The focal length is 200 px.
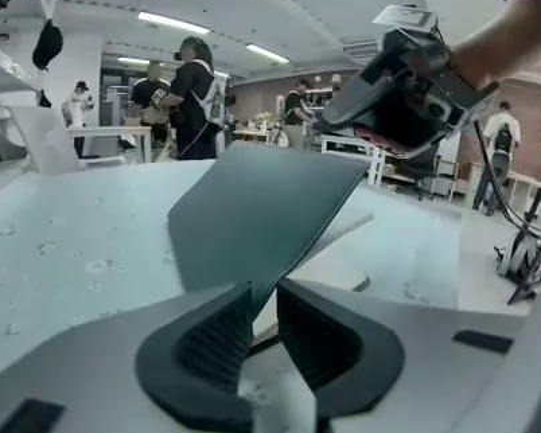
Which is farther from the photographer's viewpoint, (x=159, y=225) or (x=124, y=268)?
(x=159, y=225)

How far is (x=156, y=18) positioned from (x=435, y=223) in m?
3.901

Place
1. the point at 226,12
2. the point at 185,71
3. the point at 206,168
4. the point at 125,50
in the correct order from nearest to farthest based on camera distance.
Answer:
the point at 206,168 < the point at 185,71 < the point at 226,12 < the point at 125,50

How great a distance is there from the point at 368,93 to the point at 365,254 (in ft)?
0.607

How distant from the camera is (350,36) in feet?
9.758

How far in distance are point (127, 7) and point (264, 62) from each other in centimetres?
341.8

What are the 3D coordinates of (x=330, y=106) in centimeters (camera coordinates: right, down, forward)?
(6.3, -10.9, 18.2)

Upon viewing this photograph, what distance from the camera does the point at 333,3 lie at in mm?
1993

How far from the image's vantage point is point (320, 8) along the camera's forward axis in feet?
7.146

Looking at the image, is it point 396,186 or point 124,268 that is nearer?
point 124,268

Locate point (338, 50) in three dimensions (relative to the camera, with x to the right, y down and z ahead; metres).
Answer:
(1.594, -3.626, 3.477)

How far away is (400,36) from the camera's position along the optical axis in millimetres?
135

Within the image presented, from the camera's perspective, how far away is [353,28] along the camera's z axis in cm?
264.4

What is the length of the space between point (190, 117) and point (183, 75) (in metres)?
0.312

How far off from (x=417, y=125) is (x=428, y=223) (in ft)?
0.729

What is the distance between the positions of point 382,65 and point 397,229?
24.7 centimetres

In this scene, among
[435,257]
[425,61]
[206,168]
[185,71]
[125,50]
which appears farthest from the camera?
[125,50]

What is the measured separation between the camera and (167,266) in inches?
7.52

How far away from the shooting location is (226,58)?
13.545ft

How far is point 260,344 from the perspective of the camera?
0.437ft

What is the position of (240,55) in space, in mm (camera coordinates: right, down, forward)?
(-748, -4056, 4106)

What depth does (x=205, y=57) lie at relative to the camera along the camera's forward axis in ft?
3.928
